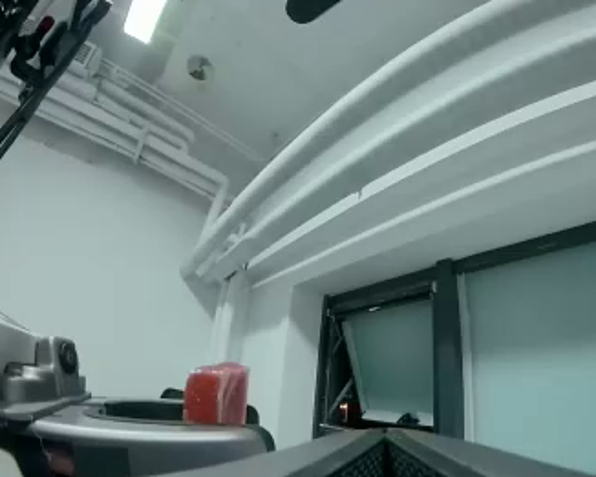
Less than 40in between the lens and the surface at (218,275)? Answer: nope
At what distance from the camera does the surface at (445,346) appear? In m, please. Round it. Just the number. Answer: 0.96
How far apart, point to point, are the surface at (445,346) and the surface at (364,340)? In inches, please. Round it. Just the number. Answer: 26
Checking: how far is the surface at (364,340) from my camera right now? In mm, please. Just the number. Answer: 1570
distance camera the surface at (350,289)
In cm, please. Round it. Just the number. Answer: 164
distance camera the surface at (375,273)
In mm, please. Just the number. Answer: 1390
